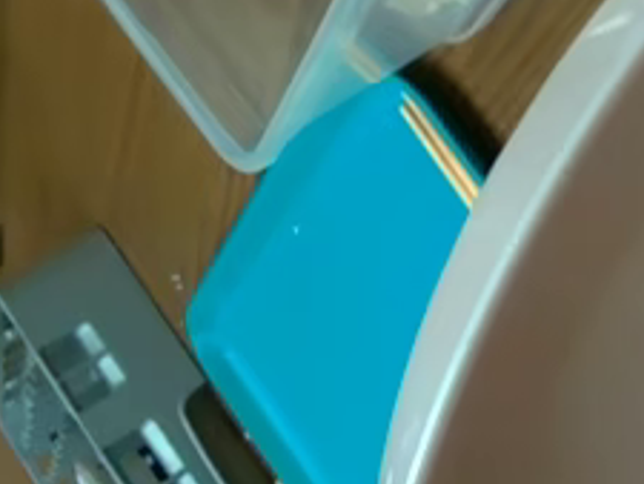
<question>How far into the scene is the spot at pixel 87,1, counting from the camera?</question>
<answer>Around 61.1 centimetres.</answer>
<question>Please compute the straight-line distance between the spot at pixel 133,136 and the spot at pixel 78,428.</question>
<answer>Around 29.7 centimetres.</answer>
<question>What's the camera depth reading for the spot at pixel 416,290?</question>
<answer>Around 45.1 centimetres.</answer>
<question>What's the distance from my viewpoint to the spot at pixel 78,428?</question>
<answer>Around 82.2 centimetres.</answer>
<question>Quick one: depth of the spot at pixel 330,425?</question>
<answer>Around 61.9 centimetres.</answer>
